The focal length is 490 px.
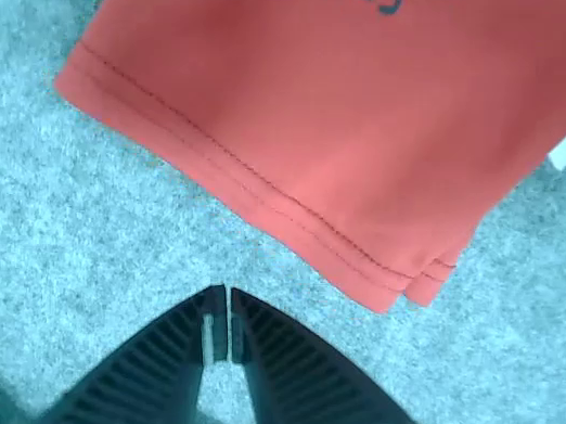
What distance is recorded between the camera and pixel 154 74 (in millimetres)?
137

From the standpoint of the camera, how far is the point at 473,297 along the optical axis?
0.630ft

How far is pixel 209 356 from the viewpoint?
11.7cm

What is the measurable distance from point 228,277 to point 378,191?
0.192 feet

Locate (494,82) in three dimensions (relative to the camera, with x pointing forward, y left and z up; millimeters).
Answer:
(149, -62, 38)

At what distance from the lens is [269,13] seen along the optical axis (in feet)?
0.443

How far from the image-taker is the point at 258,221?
15.7cm

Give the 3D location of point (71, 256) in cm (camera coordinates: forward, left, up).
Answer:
(15.9, 7.0, -1.5)

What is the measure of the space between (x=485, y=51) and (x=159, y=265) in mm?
119

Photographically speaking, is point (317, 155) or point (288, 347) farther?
point (317, 155)

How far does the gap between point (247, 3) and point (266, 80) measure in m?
0.021

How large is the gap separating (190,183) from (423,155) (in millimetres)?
73

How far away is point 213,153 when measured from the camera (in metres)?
0.146

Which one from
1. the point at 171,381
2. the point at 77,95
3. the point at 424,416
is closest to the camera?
the point at 171,381

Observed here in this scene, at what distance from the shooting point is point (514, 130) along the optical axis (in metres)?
0.154

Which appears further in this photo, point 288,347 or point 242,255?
point 242,255

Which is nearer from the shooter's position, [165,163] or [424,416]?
[165,163]

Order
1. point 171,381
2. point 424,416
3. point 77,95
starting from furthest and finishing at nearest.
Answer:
1. point 424,416
2. point 77,95
3. point 171,381

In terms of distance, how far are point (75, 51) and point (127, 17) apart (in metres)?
0.017

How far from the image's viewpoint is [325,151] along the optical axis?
0.152 metres

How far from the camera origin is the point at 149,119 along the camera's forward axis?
0.463ft

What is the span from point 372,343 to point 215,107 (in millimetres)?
111

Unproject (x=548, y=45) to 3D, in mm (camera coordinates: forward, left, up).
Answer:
(146, -75, 47)
